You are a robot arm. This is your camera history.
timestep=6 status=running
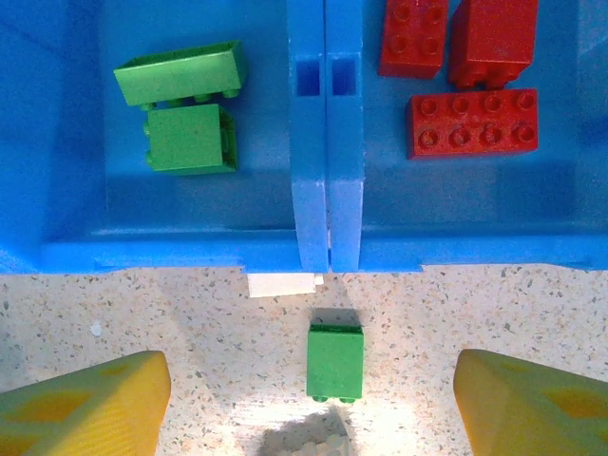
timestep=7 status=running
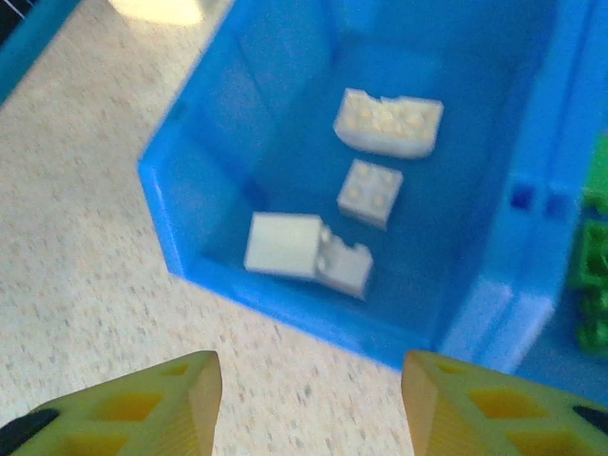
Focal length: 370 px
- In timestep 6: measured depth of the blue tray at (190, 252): 17.3cm
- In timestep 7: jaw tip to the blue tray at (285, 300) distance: 9.1cm
